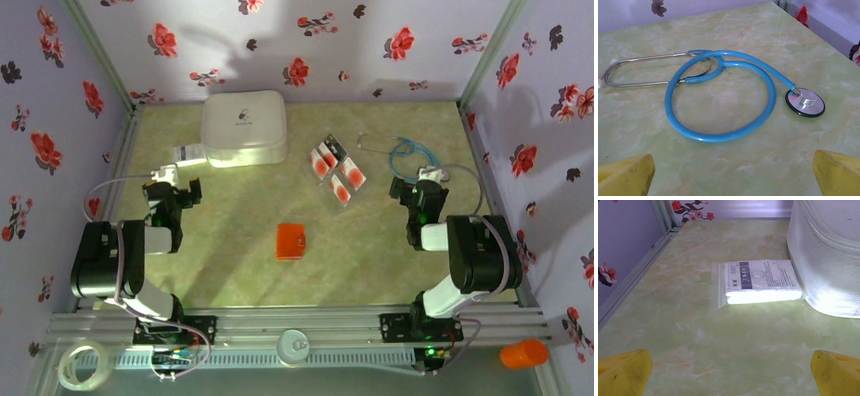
Q: gripper pushed 7 inches where it points... still short of the blue stethoscope at (771, 95)?
A: no
Q: Which way is the blue stethoscope at (771, 95) from the gripper, left or right?
A: In this image, the blue stethoscope at (771, 95) sits on the gripper's right.
